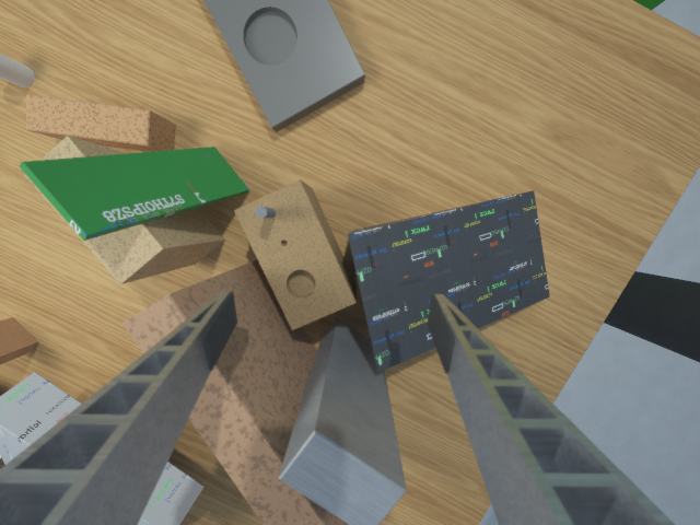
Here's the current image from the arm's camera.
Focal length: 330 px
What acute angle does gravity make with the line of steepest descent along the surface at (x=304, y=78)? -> Approximately 90°.
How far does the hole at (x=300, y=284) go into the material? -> Approximately 1 cm.
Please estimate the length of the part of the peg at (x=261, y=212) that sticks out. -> Approximately 2 cm.
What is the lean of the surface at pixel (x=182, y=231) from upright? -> Approximately 0°.
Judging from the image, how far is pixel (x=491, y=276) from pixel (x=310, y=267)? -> Approximately 15 cm.
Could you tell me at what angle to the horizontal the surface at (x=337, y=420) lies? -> Approximately 90°.
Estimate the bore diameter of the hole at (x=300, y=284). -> Approximately 2 cm.
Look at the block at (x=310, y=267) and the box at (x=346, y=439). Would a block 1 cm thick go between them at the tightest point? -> Yes.
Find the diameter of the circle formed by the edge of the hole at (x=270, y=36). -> Approximately 4 cm.
